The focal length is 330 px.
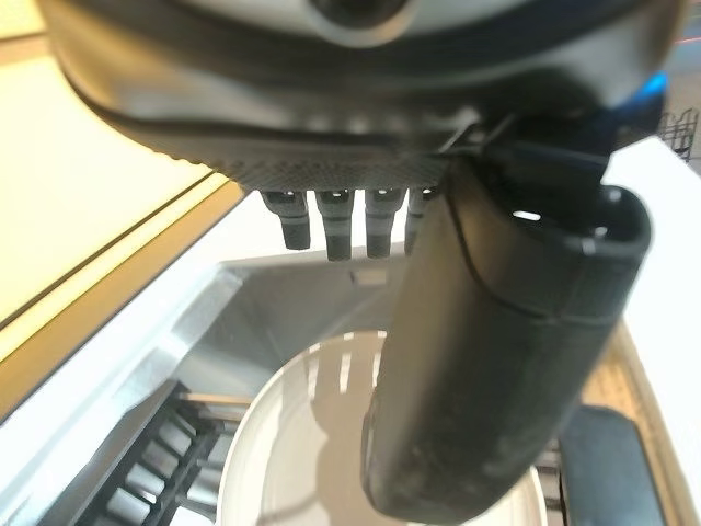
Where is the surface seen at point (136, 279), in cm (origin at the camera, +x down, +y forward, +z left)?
(0.0, 46.1, 31.8)

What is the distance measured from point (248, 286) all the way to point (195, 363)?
0.12m

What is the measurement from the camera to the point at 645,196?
281 millimetres

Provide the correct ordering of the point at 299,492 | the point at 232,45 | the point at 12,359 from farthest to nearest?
the point at 12,359 → the point at 299,492 → the point at 232,45

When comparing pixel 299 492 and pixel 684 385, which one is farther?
pixel 299 492

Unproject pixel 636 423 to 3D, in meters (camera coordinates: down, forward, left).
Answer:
(0.070, 0.164, -0.133)

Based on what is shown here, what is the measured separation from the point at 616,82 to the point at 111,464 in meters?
0.41

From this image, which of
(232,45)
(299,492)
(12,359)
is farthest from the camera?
(12,359)

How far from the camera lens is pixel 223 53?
4.3 centimetres

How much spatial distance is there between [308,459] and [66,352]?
32.9 centimetres

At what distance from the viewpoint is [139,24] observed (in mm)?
40

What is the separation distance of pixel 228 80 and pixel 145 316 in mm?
439

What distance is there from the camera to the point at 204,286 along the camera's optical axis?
443 millimetres

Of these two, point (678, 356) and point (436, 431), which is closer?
point (436, 431)

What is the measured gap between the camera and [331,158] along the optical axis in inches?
2.42

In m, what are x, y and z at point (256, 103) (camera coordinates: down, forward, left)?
(-0.026, 0.049, 0.016)

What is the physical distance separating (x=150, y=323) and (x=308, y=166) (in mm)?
404

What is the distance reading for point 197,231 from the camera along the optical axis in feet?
1.83

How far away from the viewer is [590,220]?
0.05 metres

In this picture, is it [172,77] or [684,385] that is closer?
[172,77]

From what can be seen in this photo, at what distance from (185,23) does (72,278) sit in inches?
20.60

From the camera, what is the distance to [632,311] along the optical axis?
0.669ft

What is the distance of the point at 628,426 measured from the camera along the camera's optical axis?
0.542 ft
